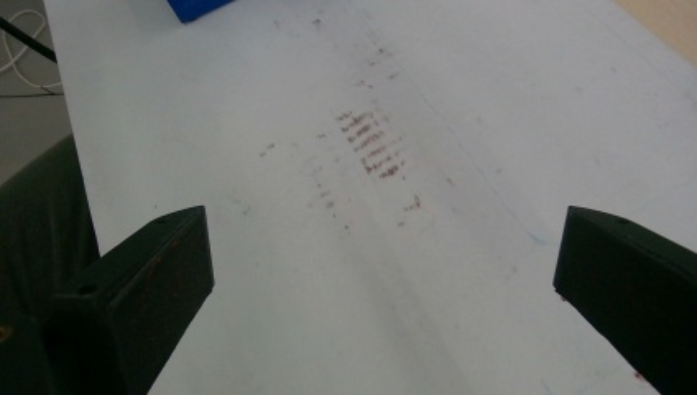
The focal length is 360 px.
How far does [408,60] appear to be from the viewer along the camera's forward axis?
32.5 centimetres

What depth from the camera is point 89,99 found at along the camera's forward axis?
350mm

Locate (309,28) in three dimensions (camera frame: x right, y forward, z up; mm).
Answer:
(-38, 352, 166)

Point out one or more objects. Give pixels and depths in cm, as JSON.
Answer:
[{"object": "stained white sheet", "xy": [370, 165], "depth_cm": 29.1}]

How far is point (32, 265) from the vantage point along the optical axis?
1.311 ft

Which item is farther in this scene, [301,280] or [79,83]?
[79,83]

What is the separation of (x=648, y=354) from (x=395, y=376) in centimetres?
18.7

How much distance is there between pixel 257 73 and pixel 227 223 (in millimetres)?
148

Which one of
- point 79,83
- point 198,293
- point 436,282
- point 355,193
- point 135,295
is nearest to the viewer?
point 135,295

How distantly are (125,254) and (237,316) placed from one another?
0.678 ft

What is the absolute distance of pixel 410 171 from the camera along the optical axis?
28.5 cm

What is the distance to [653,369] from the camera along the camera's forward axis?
69 mm

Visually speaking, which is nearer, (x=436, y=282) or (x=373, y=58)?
(x=436, y=282)

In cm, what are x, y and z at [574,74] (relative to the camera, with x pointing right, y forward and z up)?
(19.3, 30.3, 10.4)

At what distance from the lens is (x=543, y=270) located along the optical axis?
248 mm

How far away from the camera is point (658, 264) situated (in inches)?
2.63

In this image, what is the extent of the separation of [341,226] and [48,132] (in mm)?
1388

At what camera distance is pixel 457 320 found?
0.242 meters
